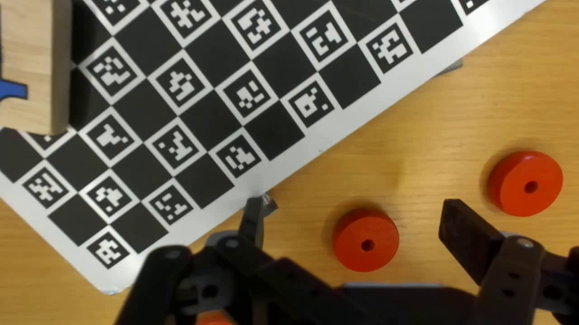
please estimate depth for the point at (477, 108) 6.8 in
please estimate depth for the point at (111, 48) 5.4 in
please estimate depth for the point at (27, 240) 6.9 in
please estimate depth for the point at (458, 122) 6.9 in
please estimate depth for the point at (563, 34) 6.4 in
